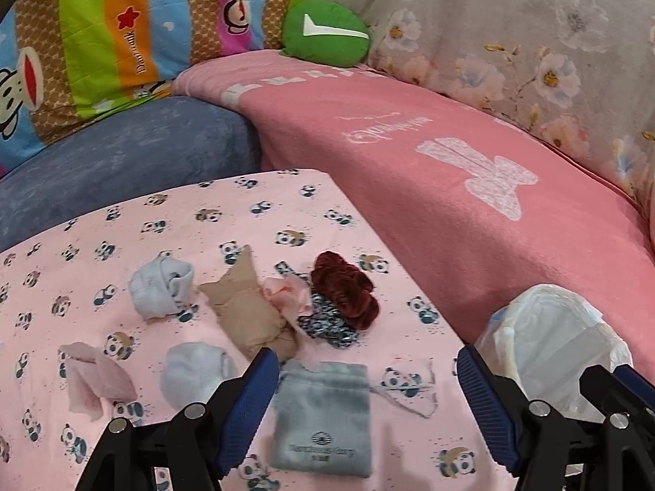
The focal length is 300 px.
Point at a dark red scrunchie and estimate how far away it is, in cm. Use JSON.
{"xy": [345, 293], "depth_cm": 24.6}
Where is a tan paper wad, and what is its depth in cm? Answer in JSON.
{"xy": [246, 308], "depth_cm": 23.7}
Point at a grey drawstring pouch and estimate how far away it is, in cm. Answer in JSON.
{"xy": [321, 419], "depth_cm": 20.5}
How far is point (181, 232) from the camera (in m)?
0.302
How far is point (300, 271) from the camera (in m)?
0.308
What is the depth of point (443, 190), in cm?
41.9
